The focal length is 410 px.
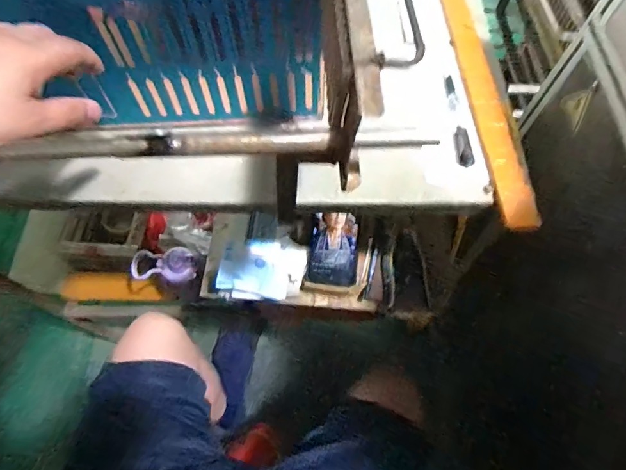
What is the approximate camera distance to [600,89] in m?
0.42

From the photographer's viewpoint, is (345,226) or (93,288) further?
(93,288)

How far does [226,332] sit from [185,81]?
30.82 inches

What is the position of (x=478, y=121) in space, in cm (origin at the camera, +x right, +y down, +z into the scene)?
(18.8, -12.9, 45.8)

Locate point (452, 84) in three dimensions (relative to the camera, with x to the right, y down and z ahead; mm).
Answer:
(170, -184, 489)

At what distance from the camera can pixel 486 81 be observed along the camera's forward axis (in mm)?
484

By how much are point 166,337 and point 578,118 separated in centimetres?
66.1

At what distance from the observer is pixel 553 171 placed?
0.50 metres

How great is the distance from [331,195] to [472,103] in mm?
204

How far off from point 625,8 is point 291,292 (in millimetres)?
501

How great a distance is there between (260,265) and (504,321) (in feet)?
1.09

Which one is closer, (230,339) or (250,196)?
(250,196)

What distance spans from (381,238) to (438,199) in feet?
0.72

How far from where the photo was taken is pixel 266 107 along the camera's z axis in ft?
1.46

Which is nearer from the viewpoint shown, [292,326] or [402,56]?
[402,56]

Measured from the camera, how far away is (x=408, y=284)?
2.065ft

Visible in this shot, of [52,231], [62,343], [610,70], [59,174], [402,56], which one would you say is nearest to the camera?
[610,70]

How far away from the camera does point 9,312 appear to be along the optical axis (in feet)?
3.41

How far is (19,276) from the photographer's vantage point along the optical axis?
0.82 m

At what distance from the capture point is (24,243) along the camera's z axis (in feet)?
2.78

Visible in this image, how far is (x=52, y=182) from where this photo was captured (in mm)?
441

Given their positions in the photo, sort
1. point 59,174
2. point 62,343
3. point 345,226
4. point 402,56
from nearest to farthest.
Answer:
point 59,174
point 402,56
point 345,226
point 62,343

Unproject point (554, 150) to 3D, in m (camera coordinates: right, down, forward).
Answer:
(0.292, -0.102, 0.493)
